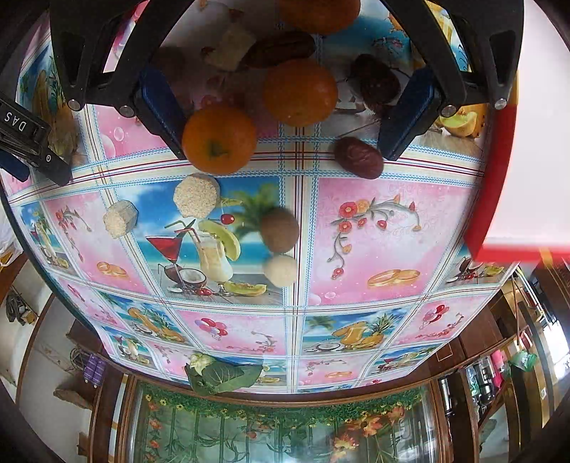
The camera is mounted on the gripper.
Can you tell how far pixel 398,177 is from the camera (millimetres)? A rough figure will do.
Around 121 millimetres.
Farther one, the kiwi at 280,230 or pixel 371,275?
It would be pixel 371,275.
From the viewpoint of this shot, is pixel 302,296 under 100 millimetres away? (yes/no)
no
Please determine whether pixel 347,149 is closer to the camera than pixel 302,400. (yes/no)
yes
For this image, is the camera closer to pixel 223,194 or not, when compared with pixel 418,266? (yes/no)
yes
